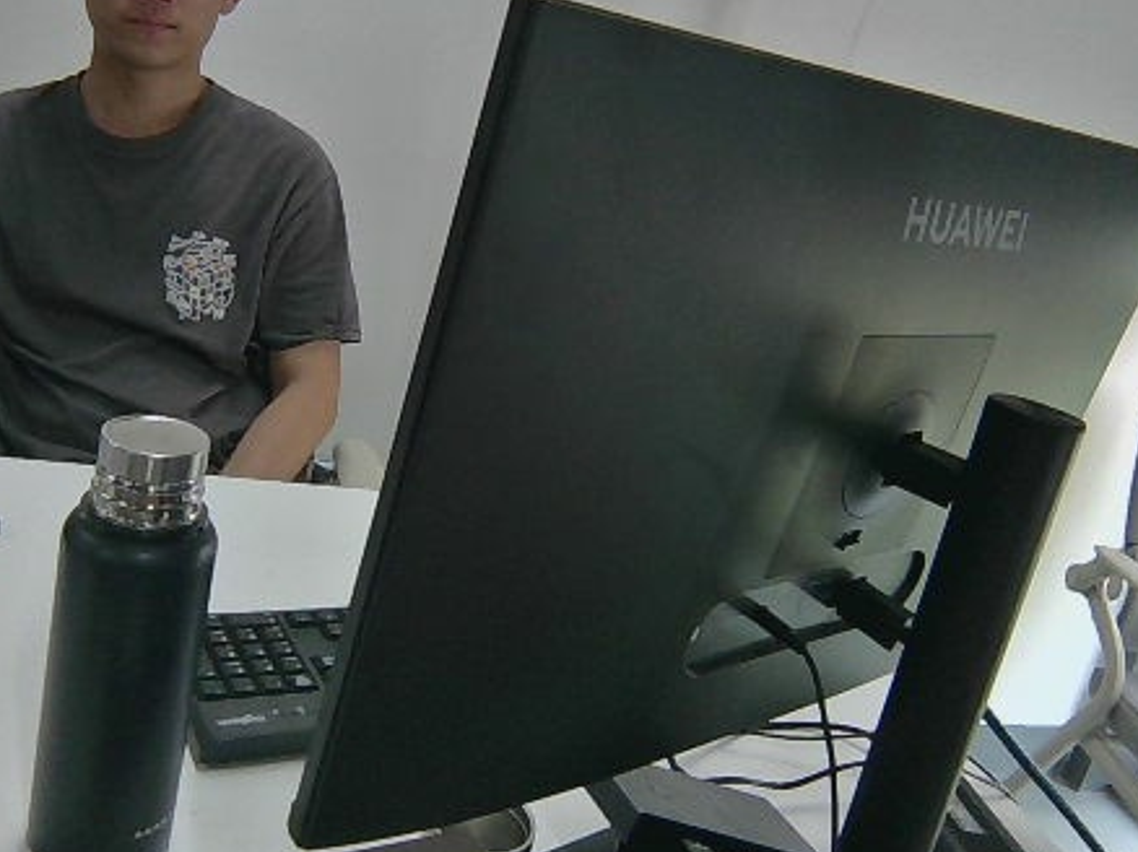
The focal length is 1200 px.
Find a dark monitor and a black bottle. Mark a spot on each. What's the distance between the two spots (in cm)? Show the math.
Dark monitor: pixel (731, 266), depth ~ 43.4 cm
Black bottle: pixel (136, 544), depth ~ 53.8 cm
Difference across the image ~ 27.2 cm
Depth difference = 53.8 - 43.4 = 10.4 cm
Total distance = sqrt(difference across the image**2 + depth difference**2) = sqrt(27.2**2 + 10.4**2) = 29.1 cm
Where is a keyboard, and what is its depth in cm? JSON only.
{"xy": [263, 661], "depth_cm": 76.6}
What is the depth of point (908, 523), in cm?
61.0
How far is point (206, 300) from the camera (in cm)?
134.0
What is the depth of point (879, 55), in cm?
168.2
